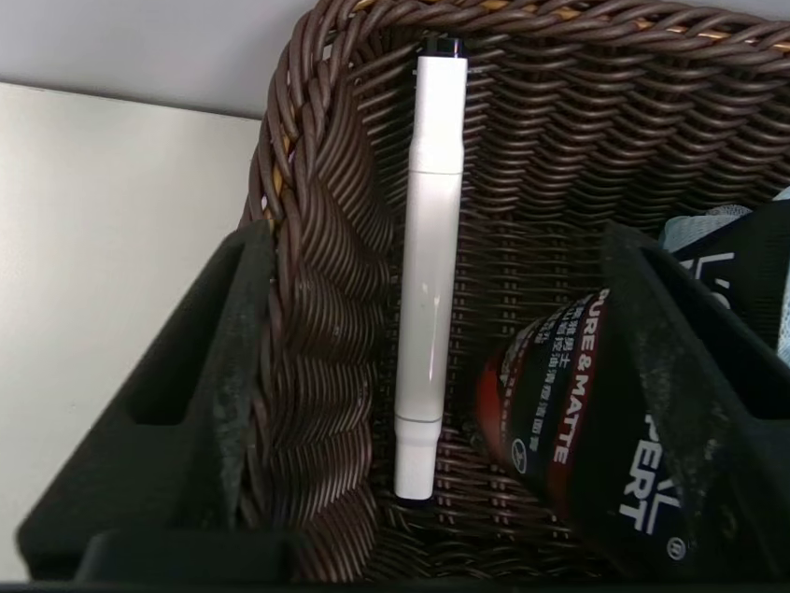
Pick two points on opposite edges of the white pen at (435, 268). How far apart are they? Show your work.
Actual size ≈ 1.5 cm
Endpoints: (402, 267), (455, 270)
Size in the image = √((455 - 402)² + (270 - 267)²) = 53 px
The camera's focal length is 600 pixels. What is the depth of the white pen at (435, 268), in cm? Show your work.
Depth = focal length × actual size / size in the image = 600 × 1.5 / 53 = 17.0 cm
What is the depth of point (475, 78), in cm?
18.4
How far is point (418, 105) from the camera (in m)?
0.169
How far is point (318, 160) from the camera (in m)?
0.155
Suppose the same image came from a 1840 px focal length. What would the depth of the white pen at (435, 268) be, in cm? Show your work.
Depth = focal length × actual size / size in the image = 1840 × 1.5 / 53 = 52.1 cm
